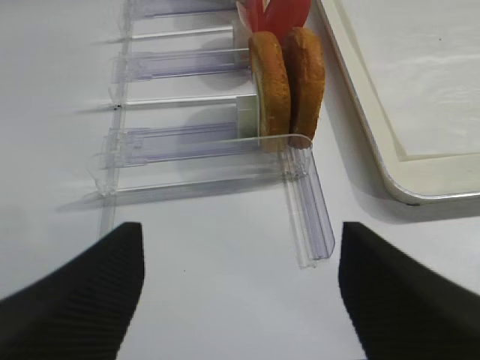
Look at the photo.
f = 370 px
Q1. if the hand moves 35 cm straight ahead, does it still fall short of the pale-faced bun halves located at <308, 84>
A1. No.

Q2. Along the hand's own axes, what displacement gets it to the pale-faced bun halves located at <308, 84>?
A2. Go 4.9 cm to the right, 2.7 cm up and 16.0 cm forward.

